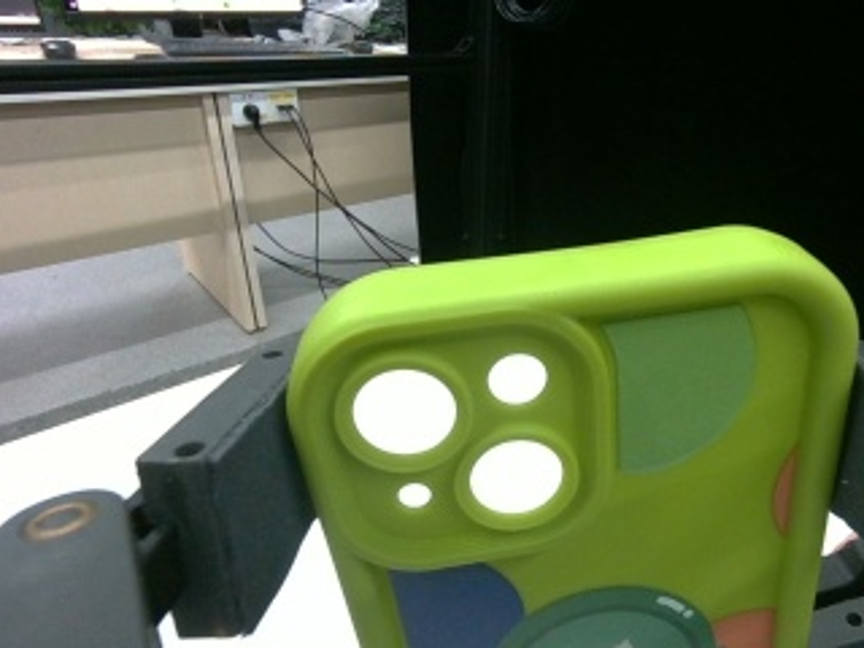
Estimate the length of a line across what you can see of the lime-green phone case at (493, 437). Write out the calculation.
True size ≈ 7.8 cm
Endpoints: (295, 437), (838, 437)
Apparent size = 838 − 295 = 543 px
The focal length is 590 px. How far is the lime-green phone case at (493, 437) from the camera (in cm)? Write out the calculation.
Distance = focal length × true size ÷ apparent size = 590 × 7.8 ÷ 543 = 8.5 cm
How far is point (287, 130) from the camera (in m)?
1.522
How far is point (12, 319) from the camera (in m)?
1.748
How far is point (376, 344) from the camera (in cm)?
7.6
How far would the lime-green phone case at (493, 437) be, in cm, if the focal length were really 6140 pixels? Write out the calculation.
Distance = focal length × true size ÷ apparent size = 6140 × 7.8 ÷ 543 = 88.2 cm
